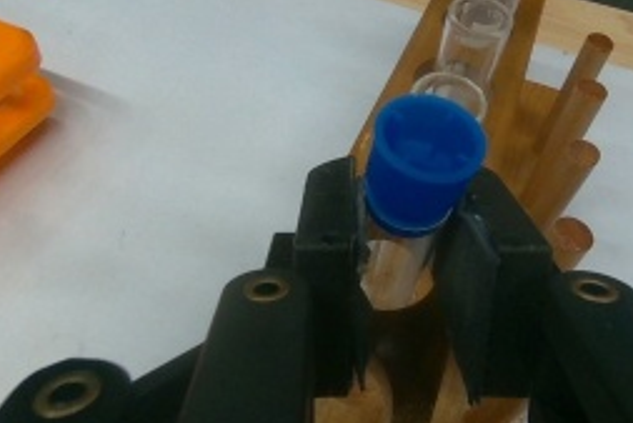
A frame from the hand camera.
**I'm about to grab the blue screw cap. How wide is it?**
1.3 cm.

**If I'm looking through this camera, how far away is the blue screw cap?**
7.2 cm.

